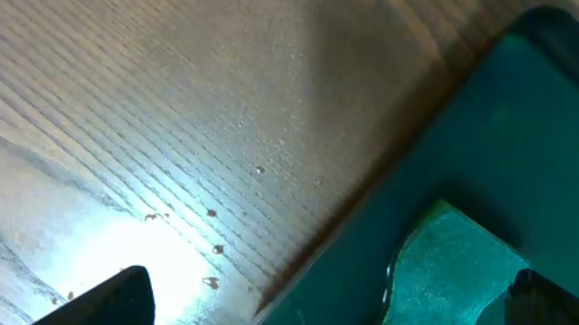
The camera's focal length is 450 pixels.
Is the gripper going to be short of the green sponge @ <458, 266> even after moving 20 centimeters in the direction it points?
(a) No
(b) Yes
a

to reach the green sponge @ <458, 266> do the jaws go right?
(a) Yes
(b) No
a

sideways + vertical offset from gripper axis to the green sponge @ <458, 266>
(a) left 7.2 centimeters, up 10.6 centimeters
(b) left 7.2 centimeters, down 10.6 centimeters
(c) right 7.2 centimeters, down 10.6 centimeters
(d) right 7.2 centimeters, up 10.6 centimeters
c

